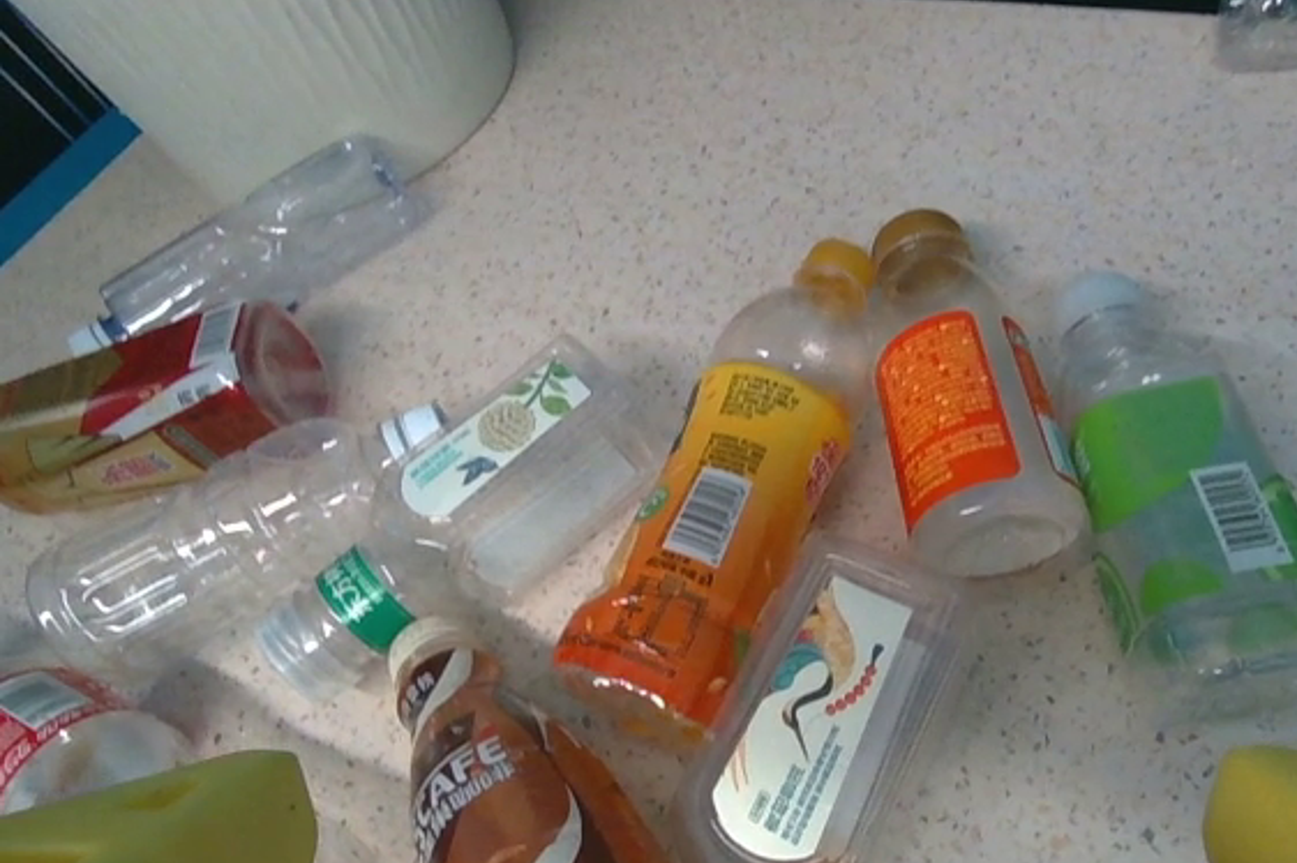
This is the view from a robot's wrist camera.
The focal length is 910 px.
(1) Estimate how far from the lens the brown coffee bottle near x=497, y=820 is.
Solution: 234 mm
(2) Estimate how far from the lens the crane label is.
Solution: 248 mm
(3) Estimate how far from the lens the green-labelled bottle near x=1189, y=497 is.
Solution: 265 mm
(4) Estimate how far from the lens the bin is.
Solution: 428 mm
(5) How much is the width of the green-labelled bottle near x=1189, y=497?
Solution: 53 mm
